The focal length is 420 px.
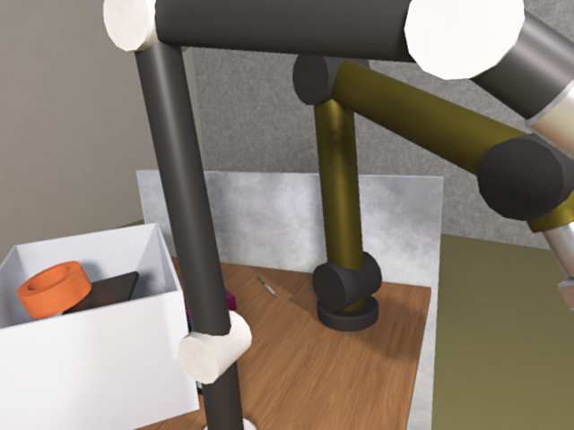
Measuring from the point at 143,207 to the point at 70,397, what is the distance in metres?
0.955

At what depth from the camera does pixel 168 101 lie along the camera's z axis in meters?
0.460

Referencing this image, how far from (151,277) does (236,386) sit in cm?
53.6

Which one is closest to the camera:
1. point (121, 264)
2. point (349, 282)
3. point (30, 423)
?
point (30, 423)

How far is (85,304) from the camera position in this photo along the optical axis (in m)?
0.782

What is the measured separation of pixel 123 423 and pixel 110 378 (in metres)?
0.086

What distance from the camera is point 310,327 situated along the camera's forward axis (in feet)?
3.061

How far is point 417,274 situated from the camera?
1.196 metres

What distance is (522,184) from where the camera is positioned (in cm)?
52.8

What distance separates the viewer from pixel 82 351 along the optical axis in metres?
0.617

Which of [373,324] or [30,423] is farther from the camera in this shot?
[373,324]

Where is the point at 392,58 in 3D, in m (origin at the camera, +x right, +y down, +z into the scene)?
(0.078, -0.115, 0.313)

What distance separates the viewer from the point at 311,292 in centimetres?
109.0

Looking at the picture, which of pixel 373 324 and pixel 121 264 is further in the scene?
pixel 121 264

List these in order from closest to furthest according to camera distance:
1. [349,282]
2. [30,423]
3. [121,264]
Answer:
[30,423] < [349,282] < [121,264]

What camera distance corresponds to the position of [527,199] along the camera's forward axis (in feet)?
1.729

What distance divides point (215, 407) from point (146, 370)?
0.525 feet

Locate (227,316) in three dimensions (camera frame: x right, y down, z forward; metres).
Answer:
(-0.077, 0.131, 0.544)

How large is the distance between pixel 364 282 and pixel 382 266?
345 mm

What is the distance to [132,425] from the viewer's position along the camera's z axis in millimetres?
677

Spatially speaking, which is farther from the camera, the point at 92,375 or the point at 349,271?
the point at 349,271

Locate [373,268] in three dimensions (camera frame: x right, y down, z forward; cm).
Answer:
(18.9, 11.6, 92.4)

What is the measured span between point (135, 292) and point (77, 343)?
1.375 ft
